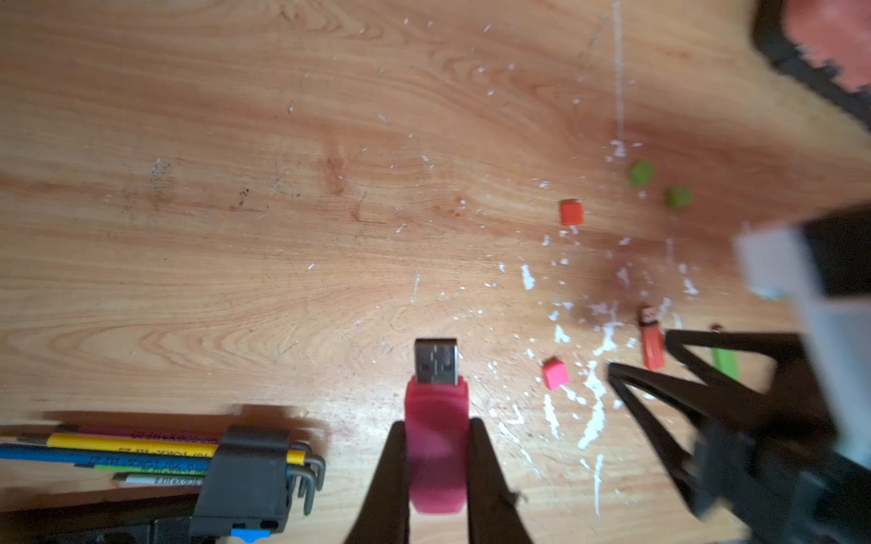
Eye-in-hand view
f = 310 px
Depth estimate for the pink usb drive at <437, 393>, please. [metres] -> The pink usb drive at <437, 393> sits about 0.08 metres away.
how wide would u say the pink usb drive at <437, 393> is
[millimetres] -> Looks like 18 millimetres.
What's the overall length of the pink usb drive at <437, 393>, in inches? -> It's 2 inches long.
